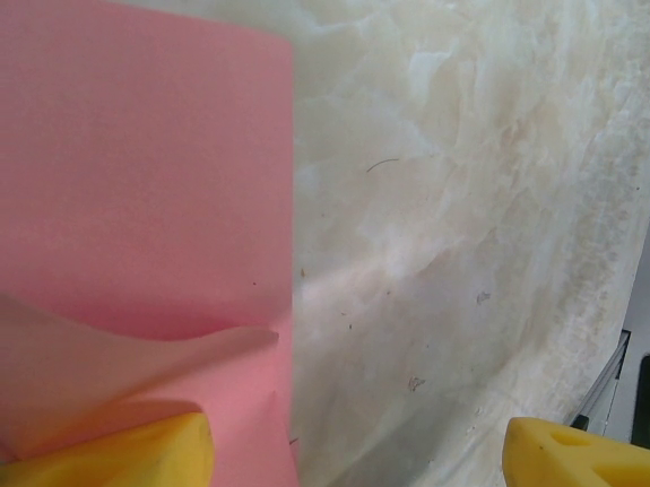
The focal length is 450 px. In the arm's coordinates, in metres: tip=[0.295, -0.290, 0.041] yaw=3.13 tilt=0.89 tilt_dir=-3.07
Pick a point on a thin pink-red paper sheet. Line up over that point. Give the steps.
Thin pink-red paper sheet: at (147, 136)
Where the gripper would land: (273, 387)
Gap right in the picture ≈ -0.020 m
Gap up in the picture ≈ 0.061 m
Picture right, in the arm's axes = (cos(yaw), sin(yaw)) = (cos(3.13), sin(3.13)) = (-1.000, 0.012)
Picture up, in the arm's axes = (-sin(yaw), cos(yaw)) = (-0.012, -1.000)
Move = gap right · picture right + gap up · picture up = -0.020 · (-1.000, 0.012) + 0.061 · (-0.012, -1.000) = (0.019, -0.061) m
Target = tip + move = (0.295, -0.290) + (0.019, -0.061) = (0.314, -0.351) m
Length of the move = √(0.019² + (-0.061)²) = 0.064 m
Lined up to begin with (within 0.02 m)? 0.064 ≥ 0.02, so no
